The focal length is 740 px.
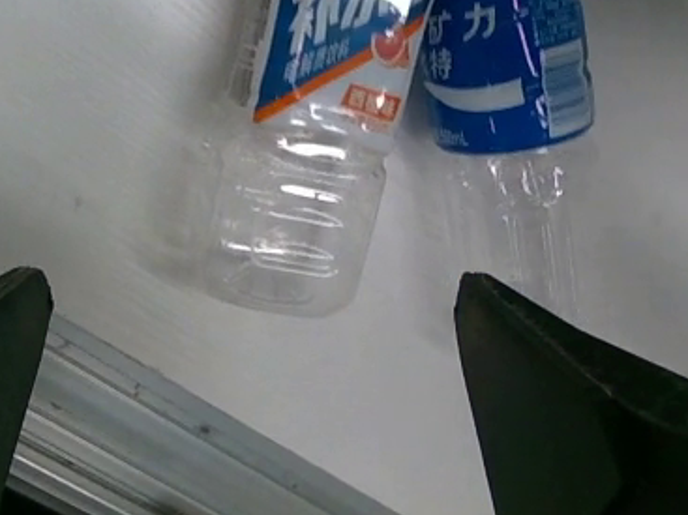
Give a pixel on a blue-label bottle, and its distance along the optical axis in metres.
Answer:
(505, 66), 0.274 metres

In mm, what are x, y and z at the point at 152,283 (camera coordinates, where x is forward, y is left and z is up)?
(320, 85, -12)

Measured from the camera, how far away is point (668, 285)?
1.322 ft

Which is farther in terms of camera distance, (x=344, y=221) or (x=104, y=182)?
(x=104, y=182)

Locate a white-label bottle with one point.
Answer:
(317, 103)

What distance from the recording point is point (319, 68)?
24.6cm

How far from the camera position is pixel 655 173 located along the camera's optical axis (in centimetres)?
37.9

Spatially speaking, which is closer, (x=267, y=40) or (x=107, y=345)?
(x=267, y=40)

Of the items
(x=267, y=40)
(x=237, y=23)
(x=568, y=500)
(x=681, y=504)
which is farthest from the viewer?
(x=237, y=23)

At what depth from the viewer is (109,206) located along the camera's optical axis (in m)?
0.304

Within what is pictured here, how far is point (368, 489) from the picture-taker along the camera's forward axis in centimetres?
38.8

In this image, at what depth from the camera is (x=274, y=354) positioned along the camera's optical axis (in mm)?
349

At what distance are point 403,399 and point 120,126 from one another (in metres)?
0.192

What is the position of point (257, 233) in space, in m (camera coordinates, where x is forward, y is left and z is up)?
(0.268, 0.032, 0.009)

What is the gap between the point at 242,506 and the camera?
372 mm

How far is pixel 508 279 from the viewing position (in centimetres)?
37.2

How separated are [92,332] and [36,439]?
6.2cm

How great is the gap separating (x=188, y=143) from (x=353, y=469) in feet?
0.610

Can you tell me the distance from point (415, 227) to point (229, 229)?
0.360 ft
